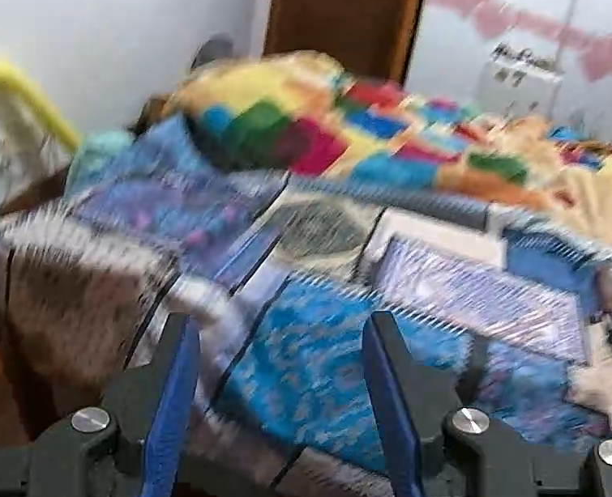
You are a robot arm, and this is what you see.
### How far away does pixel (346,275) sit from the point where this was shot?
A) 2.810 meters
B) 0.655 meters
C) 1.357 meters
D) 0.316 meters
B

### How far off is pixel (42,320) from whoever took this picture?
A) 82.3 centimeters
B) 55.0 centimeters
B

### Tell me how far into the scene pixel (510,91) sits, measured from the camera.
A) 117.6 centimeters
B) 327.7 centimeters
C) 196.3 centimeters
C

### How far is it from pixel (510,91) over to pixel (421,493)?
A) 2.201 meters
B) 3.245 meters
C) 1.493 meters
A

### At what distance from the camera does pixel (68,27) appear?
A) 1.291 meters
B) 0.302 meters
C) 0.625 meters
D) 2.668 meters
A

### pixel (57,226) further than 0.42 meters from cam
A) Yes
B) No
A

